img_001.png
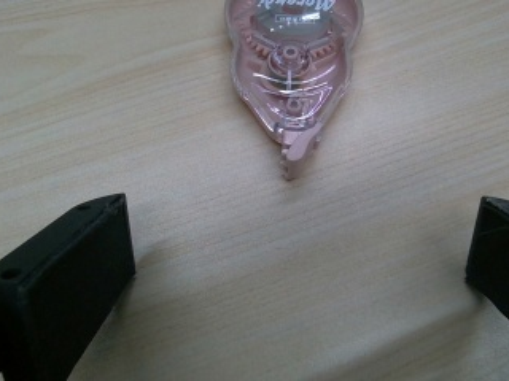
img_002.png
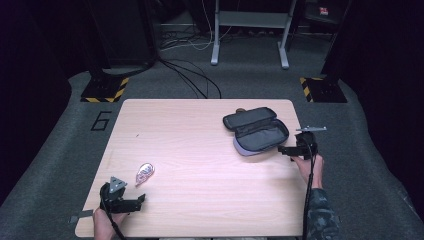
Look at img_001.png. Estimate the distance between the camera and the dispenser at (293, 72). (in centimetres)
~11.6 centimeters

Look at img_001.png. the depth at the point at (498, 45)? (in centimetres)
~13.2 centimeters

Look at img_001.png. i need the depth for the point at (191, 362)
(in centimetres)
~8.8 centimeters

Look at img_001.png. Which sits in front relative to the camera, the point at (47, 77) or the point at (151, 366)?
the point at (151, 366)

